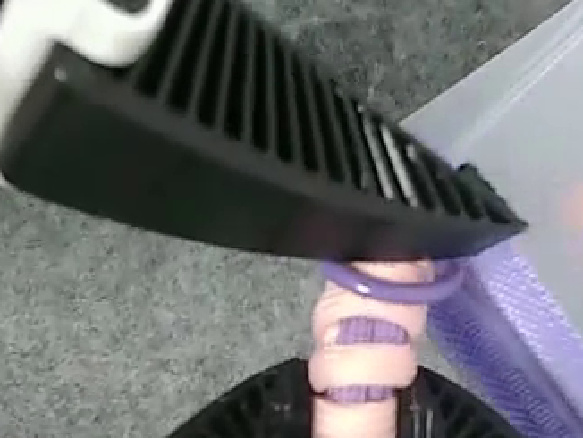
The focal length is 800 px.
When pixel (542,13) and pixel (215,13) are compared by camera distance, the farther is pixel (542,13).
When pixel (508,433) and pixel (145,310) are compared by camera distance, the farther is pixel (145,310).
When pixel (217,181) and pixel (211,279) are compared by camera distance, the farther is pixel (211,279).
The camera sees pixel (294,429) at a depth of 12.1 centimeters.
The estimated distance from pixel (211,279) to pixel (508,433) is 16.5 centimeters.
